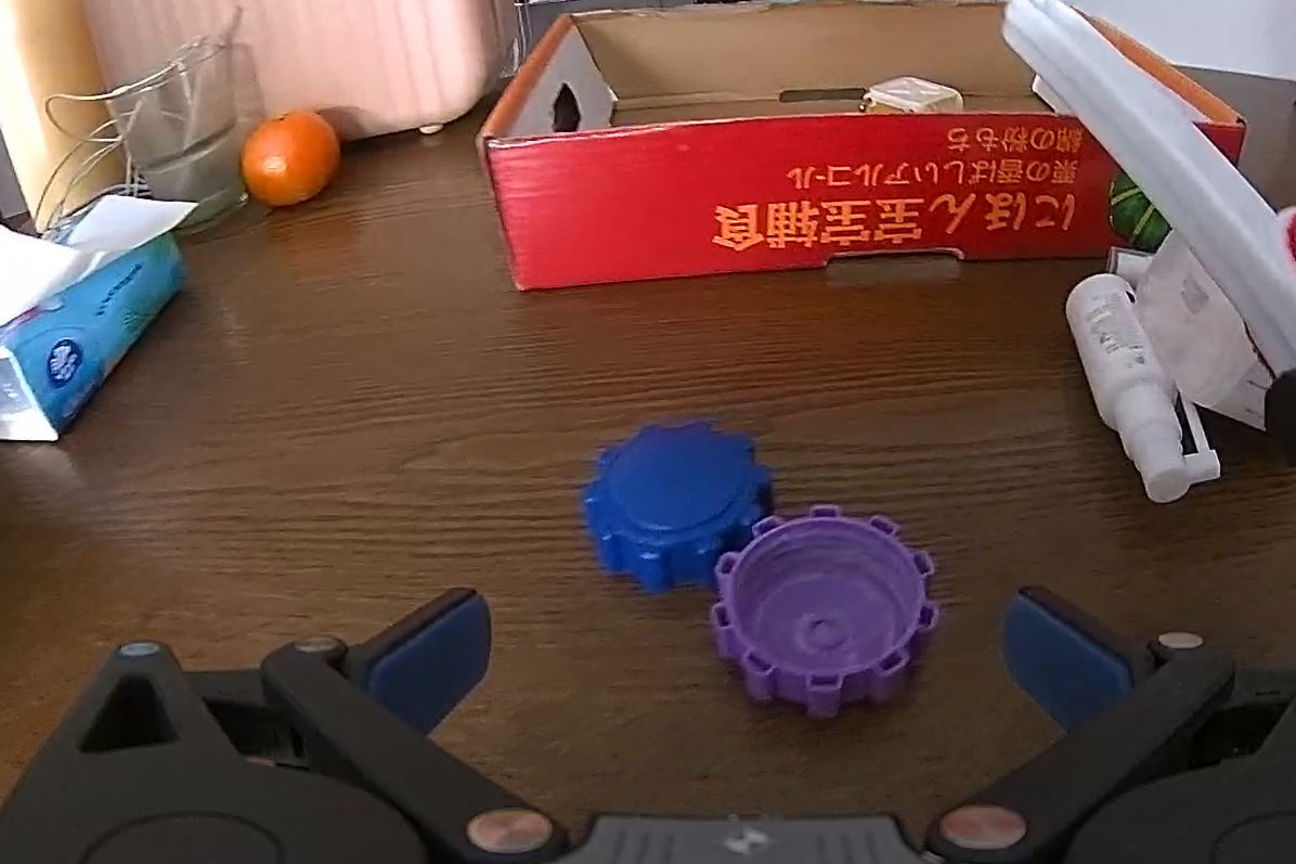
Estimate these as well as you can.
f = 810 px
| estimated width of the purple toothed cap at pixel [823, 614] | 5.3 cm |
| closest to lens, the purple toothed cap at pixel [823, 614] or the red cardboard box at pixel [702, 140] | the purple toothed cap |
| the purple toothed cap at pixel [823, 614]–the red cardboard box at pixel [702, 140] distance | 18.5 cm |
